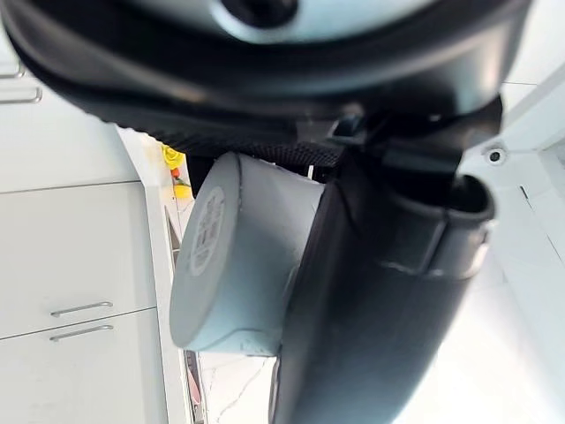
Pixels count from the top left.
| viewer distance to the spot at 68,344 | 72 cm |
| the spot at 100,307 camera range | 77 cm |
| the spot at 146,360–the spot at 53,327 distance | 27 cm |
